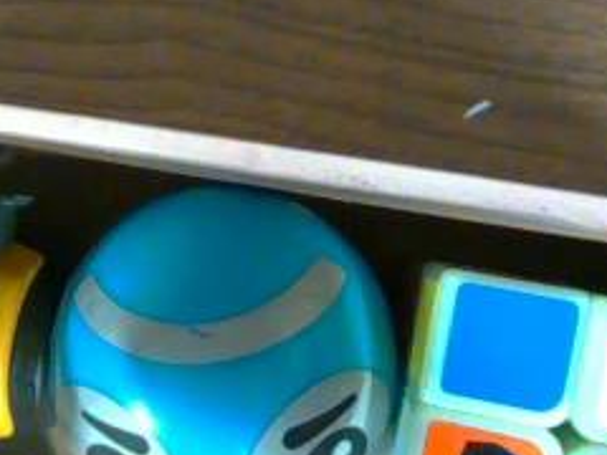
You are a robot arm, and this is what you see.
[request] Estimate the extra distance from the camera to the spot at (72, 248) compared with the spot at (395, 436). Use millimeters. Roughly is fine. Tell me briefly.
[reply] Just about 48 millimetres.
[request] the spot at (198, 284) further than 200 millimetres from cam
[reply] no
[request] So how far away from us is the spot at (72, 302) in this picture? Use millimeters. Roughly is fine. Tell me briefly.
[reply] It's about 127 millimetres away.
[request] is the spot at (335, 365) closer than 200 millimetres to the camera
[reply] yes
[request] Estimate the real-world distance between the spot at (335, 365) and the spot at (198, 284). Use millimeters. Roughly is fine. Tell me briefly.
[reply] Roughly 23 millimetres.
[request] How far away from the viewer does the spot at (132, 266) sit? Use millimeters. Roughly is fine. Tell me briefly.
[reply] It's about 126 millimetres away.
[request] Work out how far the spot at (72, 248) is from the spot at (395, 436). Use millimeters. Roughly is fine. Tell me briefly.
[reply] I'd say 83 millimetres.
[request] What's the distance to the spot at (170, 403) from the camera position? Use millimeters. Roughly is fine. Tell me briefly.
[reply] It's 118 millimetres away.
